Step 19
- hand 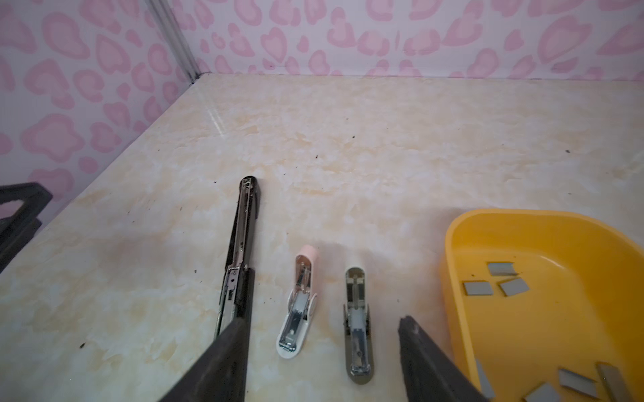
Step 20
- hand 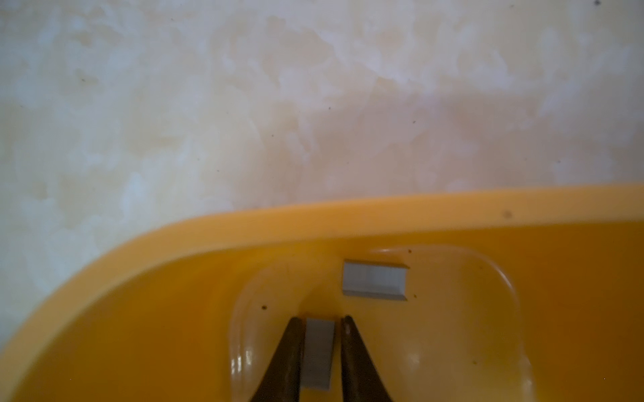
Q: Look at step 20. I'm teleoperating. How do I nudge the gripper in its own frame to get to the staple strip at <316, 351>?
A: 0.000 metres to the left, then 0.006 metres down, then 0.004 metres back.
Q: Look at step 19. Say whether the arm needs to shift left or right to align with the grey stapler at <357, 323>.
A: Right.
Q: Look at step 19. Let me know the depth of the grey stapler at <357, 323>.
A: 0.228 metres.
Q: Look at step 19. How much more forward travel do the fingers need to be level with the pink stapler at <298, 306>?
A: 0.111 metres.
